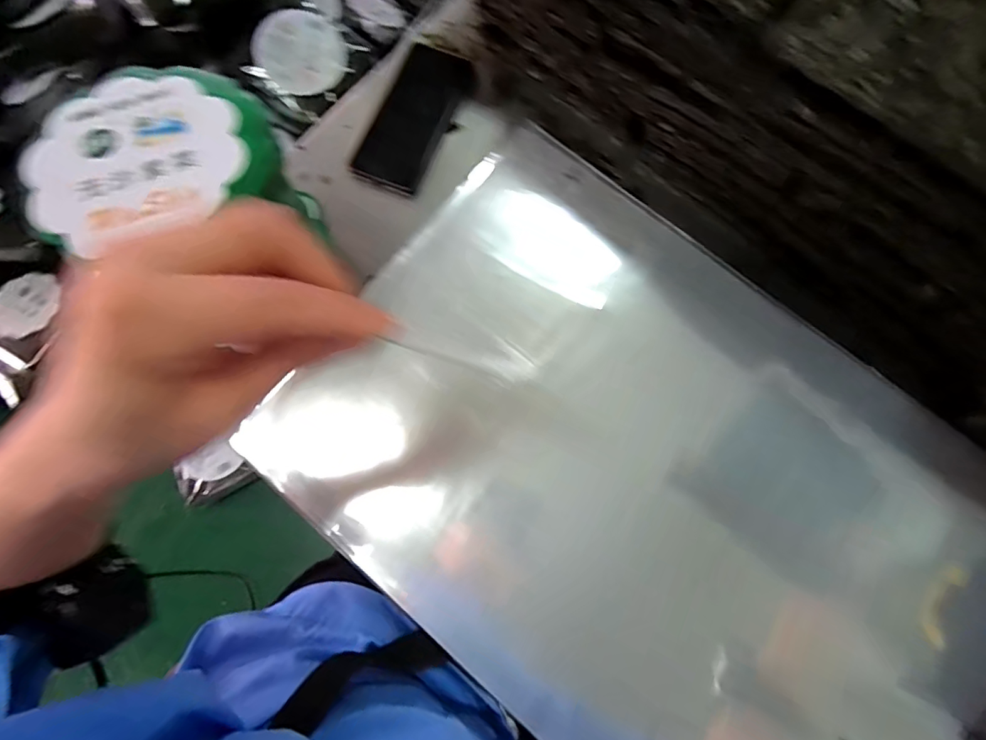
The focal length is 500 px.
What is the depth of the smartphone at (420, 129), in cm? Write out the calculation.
Edge pixels: (450, 53), (377, 187)
Actual size across the line of sight ≈ 15.8 cm
Apparent size = √((450 - 377)² + (187 - 53)²) = 153 px
Depth = focal length · actual size / apparent size = 500 · 15.8 / 153 = 51.6 cm
